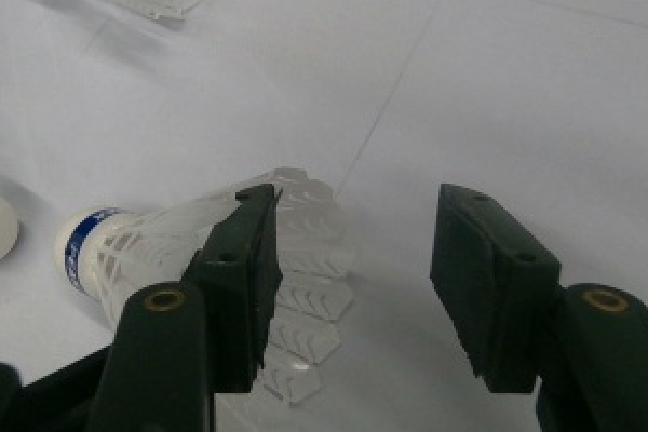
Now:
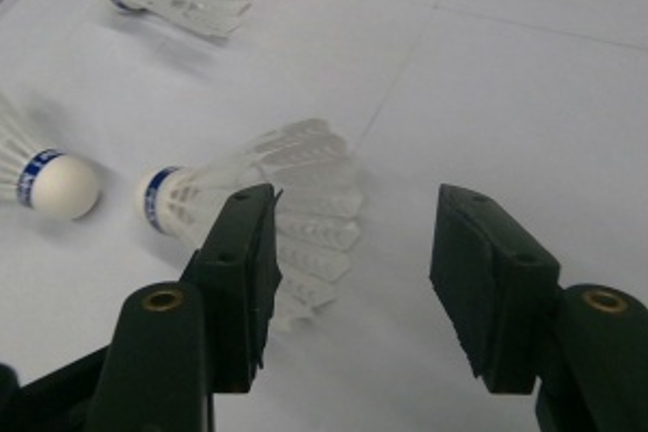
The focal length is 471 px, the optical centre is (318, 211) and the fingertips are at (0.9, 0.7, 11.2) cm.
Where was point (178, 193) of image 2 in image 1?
[114, 240]
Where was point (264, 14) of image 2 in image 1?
out of view
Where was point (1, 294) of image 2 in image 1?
out of view
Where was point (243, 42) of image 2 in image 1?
[203, 24]
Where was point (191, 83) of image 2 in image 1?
[137, 79]
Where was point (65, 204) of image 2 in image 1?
out of view
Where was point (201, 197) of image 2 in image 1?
[144, 246]
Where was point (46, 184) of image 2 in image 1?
out of view
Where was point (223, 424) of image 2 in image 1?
out of view
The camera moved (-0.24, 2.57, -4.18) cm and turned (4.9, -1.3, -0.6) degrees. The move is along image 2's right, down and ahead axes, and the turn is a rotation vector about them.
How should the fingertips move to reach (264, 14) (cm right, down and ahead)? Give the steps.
Match in image 1: out of view, so can't triangulate
Depth by eye ≈ 23.0 cm
Right of the camera = (x - centre x) × depth / focal length = (264 - 318) × 23.0 / 471 = -2.6 cm
Down from the camera = (y - centre y) × depth / focal length = (14 - 211) × 23.0 / 471 = -9.6 cm
Offset = (right, down, depth) - fingertips = (-2.6, -9.6, 23.0) - (0.9, 0.7, 11.2) = (-3.5, -10.3, 11.8) cm
Between the fingers? no
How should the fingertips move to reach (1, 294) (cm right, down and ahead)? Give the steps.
Match in image 1: out of view, so can't triangulate
Depth by eye ≈ 18.7 cm
Right of the camera ≈ -12.7 cm
Down from the camera ≈ 3.4 cm
Offset = (right, down, depth) - fingertips = (-12.7, 3.4, 18.7) - (0.9, 0.7, 11.2) = (-13.6, 2.7, 7.5) cm
Between the fingers? no
